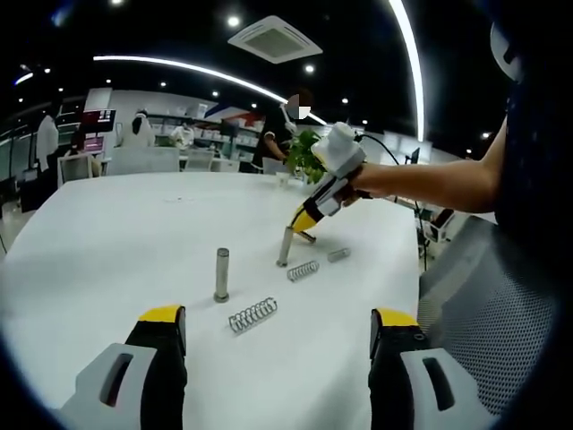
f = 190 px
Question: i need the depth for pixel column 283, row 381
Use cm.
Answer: 10.6 cm

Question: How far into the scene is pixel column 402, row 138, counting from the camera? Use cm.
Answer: 389.8 cm

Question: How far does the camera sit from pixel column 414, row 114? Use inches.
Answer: 113.4 in

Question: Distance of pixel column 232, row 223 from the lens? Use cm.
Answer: 38.9 cm

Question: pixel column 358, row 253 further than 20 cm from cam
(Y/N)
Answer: Y

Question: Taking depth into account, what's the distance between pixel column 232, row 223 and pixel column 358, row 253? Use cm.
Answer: 26.9 cm

